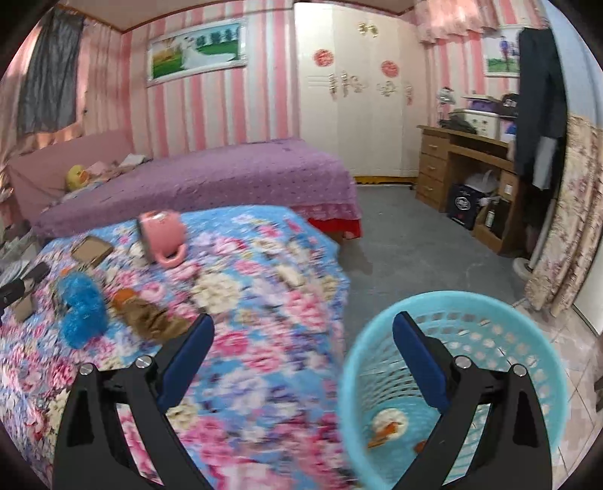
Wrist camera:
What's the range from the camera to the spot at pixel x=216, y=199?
Looks like 0.95 m.
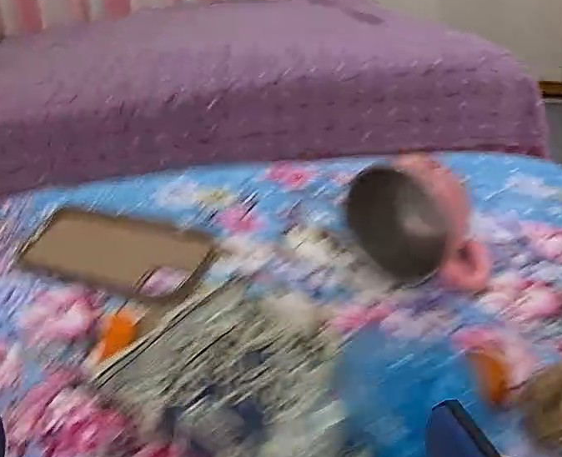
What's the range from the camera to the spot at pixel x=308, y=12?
Looks like 1.66 m.
